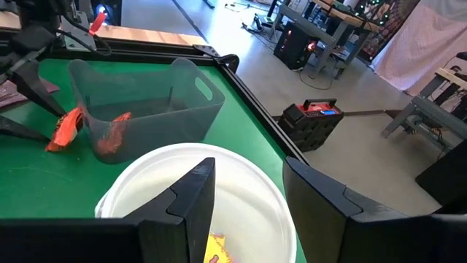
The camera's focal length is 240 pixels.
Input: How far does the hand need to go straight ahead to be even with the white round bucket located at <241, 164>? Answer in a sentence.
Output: The gripper's remaining advance to be level with the white round bucket located at <241, 164> is 115 mm.
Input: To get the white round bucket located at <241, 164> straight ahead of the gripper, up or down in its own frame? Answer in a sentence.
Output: To aim directly at the white round bucket located at <241, 164>, the end effector must shift, in its own frame, down.
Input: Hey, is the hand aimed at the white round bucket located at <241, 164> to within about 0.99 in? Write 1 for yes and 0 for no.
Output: 0
